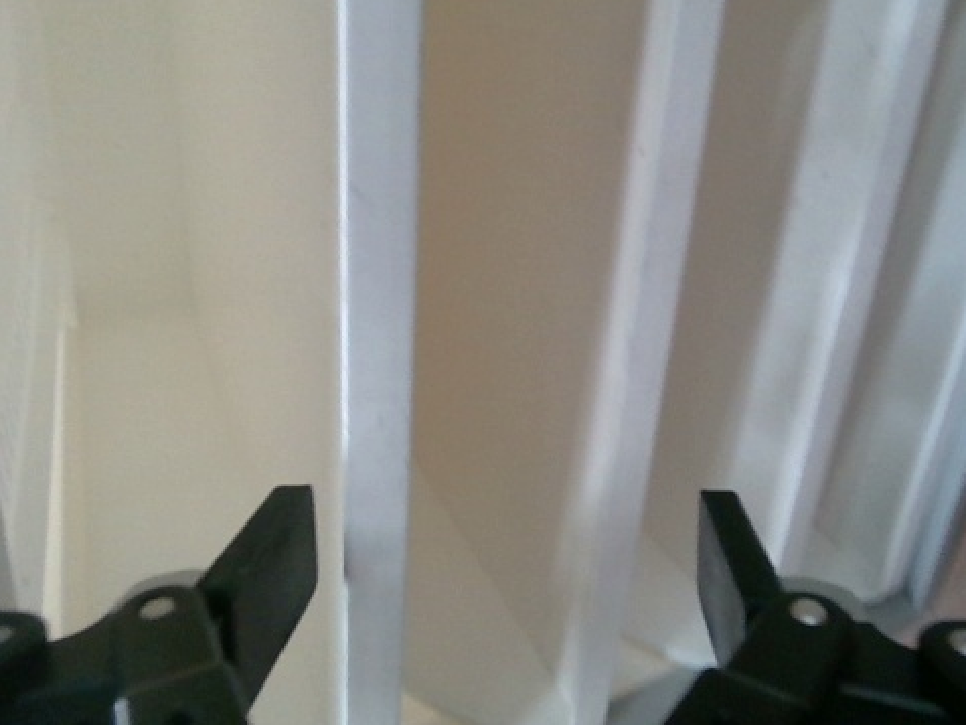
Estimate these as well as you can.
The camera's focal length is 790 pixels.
> Quick check: fingertips to the point located at (165, 158), along the approach axis, how far?
25.0 cm more.
> vertical gripper-frame offset to the white ridge located at (379, 158)?
8.0 cm up in the tool frame.
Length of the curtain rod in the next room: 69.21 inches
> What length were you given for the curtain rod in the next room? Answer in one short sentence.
The curtain rod is 69.21 inches long.
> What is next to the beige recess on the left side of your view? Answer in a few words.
A pale upright divider
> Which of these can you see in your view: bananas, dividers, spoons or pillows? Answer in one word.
Dividers
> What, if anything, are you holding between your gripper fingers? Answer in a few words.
Nothing appears to be held
